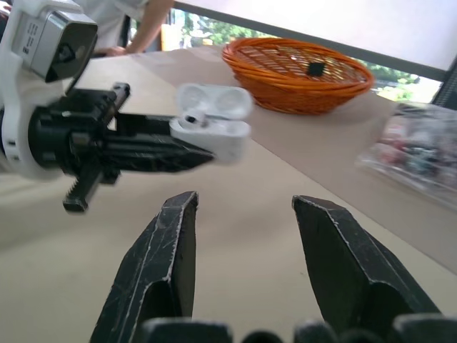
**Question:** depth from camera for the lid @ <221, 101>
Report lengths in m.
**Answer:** 0.190m

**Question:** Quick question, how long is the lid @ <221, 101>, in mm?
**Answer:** 52mm

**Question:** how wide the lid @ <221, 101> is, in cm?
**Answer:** 2.1cm

